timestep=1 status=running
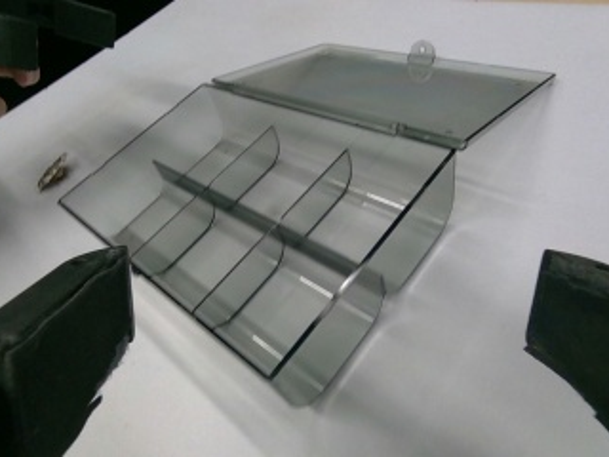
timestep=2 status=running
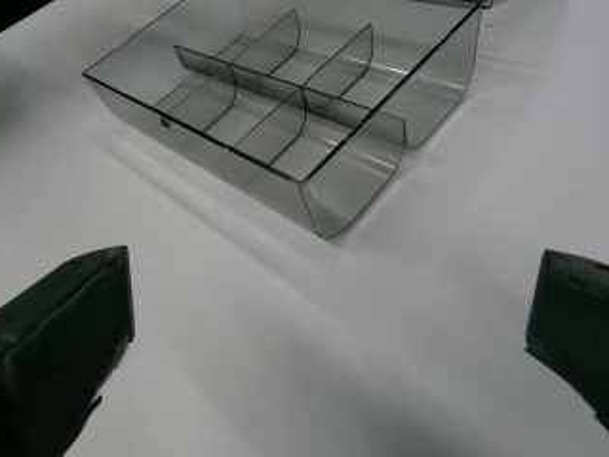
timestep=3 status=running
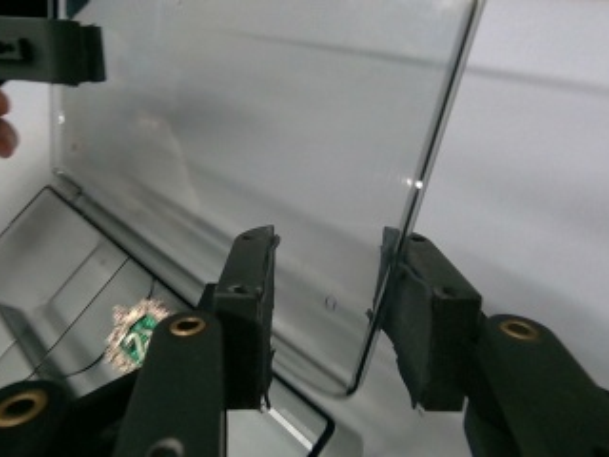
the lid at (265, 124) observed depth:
0.235 m
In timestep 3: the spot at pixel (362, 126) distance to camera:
0.209 m
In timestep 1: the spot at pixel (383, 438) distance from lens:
0.156 m
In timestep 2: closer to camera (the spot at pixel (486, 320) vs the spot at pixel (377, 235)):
the spot at pixel (486, 320)
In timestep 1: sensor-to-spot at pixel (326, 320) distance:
0.146 m
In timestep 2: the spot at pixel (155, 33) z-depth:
0.259 m
